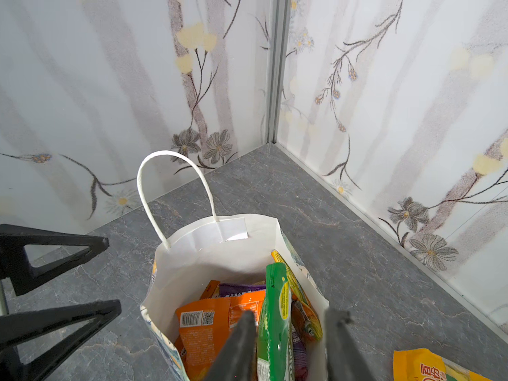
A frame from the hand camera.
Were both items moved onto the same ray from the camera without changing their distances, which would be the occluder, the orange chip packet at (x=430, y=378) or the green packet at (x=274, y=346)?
The green packet.
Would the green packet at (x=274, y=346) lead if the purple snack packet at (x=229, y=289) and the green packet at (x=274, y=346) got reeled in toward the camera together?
Yes.
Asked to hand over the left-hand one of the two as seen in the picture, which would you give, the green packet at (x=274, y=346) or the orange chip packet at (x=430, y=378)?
The green packet.
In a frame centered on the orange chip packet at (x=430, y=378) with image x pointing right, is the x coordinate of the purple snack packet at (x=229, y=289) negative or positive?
Negative.
